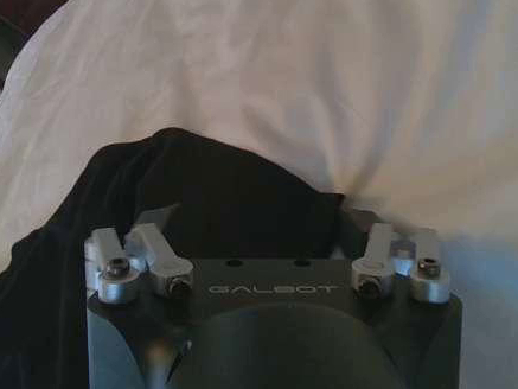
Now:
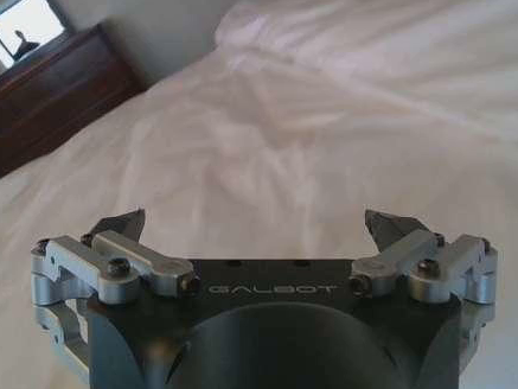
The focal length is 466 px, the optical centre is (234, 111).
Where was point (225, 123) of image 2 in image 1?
out of view
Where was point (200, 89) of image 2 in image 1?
out of view
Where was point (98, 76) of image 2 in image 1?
out of view
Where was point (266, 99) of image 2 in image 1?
out of view
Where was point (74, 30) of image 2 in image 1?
out of view
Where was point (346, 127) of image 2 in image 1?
out of view
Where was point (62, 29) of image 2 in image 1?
out of view
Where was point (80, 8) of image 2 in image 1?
out of view
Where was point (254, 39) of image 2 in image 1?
out of view
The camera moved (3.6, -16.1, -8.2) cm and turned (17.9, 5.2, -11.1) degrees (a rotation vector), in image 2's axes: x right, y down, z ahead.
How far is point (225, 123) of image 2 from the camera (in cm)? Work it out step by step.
Match in image 1: out of view, so can't triangulate
Estimated depth ≈ 79.7 cm
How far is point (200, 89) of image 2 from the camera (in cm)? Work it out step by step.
Match in image 1: out of view, so can't triangulate
Estimated depth ≈ 111.6 cm
